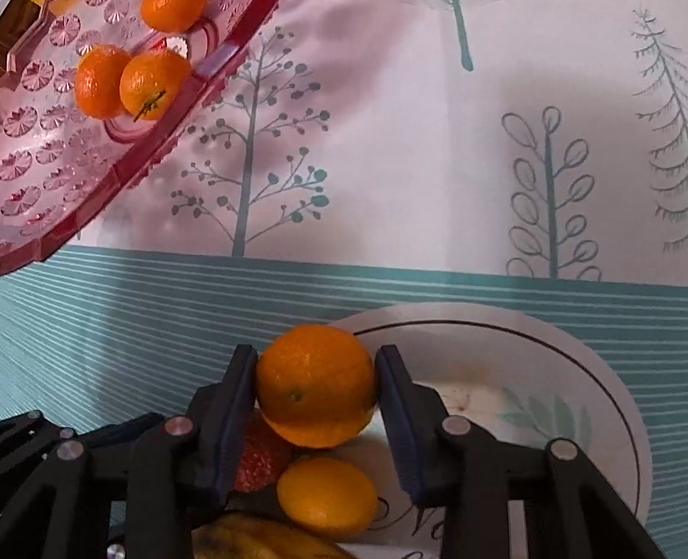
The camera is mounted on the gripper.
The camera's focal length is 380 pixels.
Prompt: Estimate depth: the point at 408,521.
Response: 4.9 inches.

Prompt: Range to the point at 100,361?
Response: 6.9 inches.

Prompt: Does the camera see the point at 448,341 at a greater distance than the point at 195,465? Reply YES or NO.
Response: YES.

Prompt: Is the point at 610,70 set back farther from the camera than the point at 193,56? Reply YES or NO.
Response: NO.

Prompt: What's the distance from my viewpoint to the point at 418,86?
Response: 5.6 inches.

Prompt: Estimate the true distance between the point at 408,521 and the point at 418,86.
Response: 7.0 inches.

